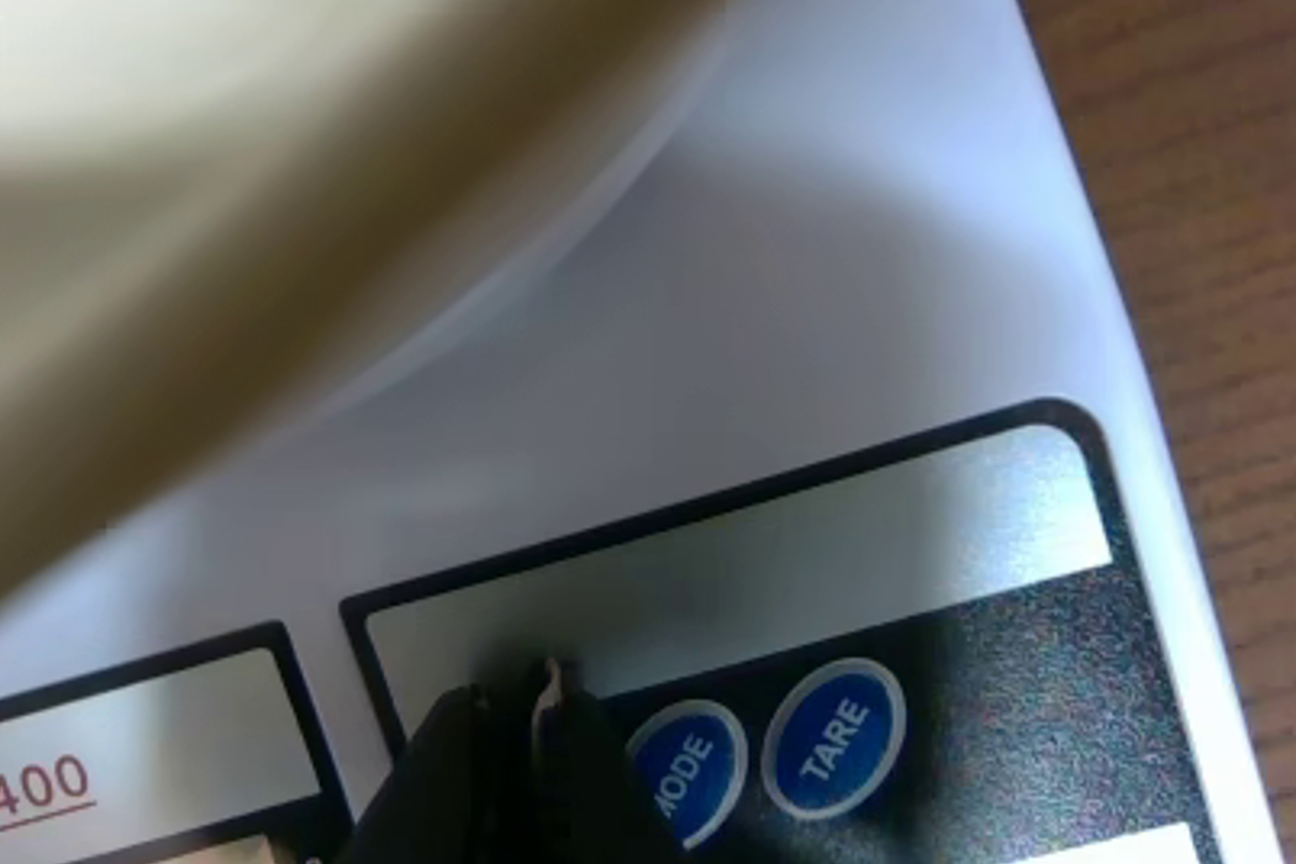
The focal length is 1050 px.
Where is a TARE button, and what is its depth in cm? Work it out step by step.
Pixel: (836, 726)
Opposite edges: (797, 813), (872, 663)
Span in the image = sqrt((872 - 797)^2 + (813 - 663)^2) = 168 px
Real span ≈ 1.5 cm
Distance from the camera = focal length * real span / span in the image = 1050 * 1.5 / 168 = 9.4 cm
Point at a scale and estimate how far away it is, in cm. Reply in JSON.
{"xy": [772, 478], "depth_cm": 9.0}
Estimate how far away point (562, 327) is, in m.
0.090
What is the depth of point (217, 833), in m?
0.097
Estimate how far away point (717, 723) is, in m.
0.092
